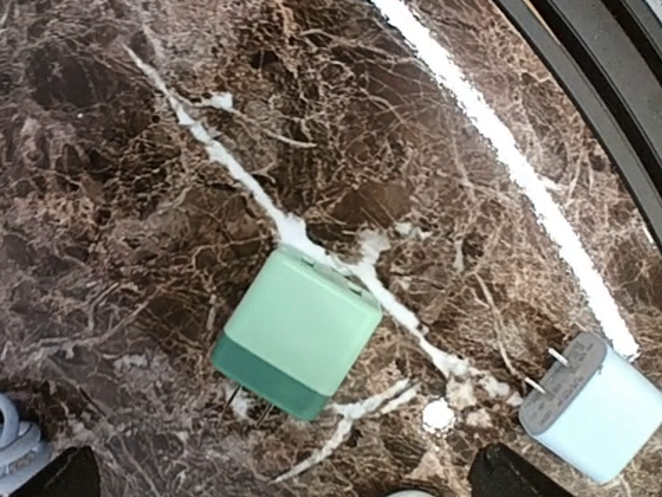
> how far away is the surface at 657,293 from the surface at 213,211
17.7 centimeters
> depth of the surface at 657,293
16.1 centimeters
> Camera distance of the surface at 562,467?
17.3 centimeters
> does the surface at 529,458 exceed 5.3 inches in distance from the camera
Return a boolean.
True
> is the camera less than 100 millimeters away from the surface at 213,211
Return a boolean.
False
